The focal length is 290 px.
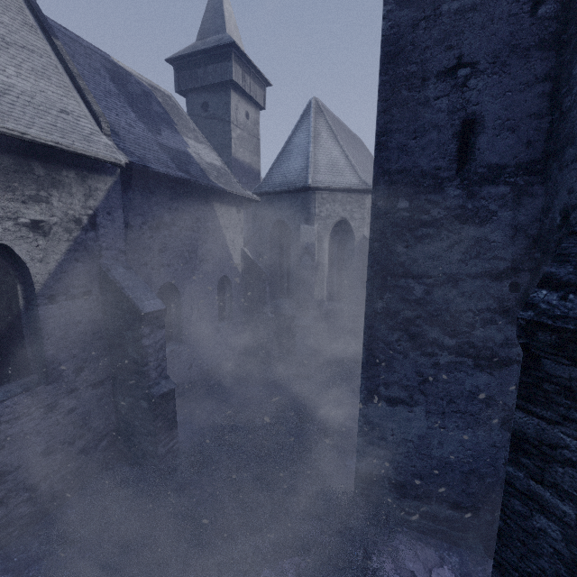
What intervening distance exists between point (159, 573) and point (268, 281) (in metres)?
9.82

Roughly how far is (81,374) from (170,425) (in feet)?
7.39

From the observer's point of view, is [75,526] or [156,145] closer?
[75,526]

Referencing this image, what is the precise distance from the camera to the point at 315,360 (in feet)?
41.5

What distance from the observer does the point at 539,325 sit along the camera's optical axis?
1875mm

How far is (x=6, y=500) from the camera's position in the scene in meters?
5.15

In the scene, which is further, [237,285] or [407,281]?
[237,285]

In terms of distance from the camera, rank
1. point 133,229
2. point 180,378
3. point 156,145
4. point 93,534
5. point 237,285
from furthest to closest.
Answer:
point 237,285 → point 180,378 → point 156,145 → point 133,229 → point 93,534

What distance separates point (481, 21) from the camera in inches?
168

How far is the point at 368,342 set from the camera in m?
5.48

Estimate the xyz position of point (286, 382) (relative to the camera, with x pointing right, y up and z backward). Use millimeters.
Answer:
(-89, -3715, -11375)

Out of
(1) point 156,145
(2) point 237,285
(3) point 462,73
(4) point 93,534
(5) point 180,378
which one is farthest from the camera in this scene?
(2) point 237,285

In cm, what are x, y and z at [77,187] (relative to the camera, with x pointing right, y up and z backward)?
(-430, 205, -587)

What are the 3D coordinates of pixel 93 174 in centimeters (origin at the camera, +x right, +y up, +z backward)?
(-416, 243, -615)

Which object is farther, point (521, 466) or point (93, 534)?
point (93, 534)

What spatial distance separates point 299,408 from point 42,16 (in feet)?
38.7

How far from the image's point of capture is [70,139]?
18.0 feet

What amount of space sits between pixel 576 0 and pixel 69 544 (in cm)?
1141

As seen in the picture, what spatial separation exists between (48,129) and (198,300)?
599cm

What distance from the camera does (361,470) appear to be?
230 inches

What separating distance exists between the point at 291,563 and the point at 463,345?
4.58m

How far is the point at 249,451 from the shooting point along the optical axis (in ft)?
23.8

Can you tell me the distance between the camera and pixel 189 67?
1573 cm
